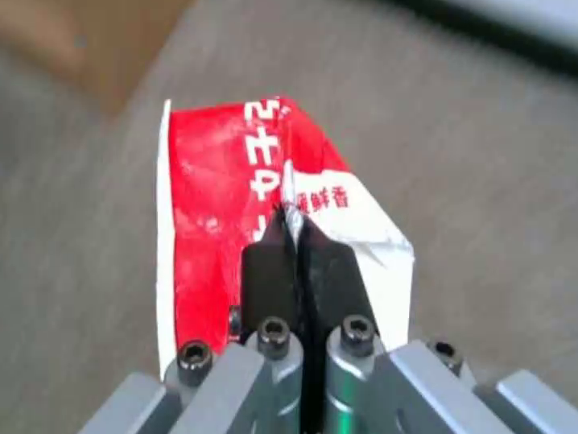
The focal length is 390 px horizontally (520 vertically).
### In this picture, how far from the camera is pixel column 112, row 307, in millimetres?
403 millimetres

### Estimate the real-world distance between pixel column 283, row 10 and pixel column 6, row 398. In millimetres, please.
523 millimetres

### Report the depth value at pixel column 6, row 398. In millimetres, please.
355 millimetres

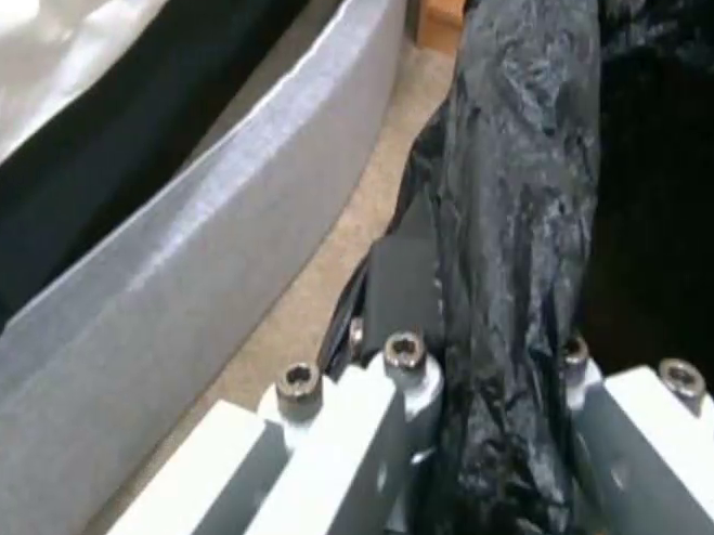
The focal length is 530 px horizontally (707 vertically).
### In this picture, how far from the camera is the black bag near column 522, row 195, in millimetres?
98 millimetres

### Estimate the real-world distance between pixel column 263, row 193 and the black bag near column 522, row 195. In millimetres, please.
466 millimetres

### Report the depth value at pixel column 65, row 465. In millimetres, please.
464 millimetres

